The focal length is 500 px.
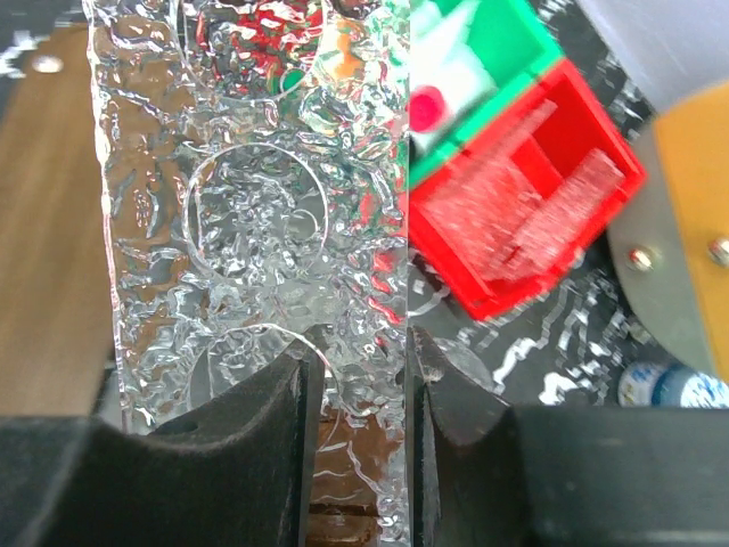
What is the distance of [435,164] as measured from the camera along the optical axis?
13.65 inches

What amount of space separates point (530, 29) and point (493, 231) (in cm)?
16.3

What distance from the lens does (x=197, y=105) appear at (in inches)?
5.05

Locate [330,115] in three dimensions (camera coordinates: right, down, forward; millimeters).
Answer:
(-8, -38, 121)

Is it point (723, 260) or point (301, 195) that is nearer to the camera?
point (301, 195)

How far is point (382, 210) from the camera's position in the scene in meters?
0.125

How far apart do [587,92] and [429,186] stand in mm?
149

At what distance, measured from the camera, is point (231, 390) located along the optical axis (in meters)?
0.093

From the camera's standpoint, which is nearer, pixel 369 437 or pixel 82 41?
pixel 369 437

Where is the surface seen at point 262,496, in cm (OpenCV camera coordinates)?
(-1.4, 3.1, 6.8)

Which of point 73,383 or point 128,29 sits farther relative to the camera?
point 73,383

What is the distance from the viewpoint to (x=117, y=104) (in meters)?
0.129

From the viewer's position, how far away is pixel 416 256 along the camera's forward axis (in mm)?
417

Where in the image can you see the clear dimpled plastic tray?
[257,204]

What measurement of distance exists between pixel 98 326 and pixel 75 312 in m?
0.016

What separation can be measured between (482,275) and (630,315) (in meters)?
0.181

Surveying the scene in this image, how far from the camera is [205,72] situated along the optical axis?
0.127 meters

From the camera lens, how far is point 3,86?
1.121ft
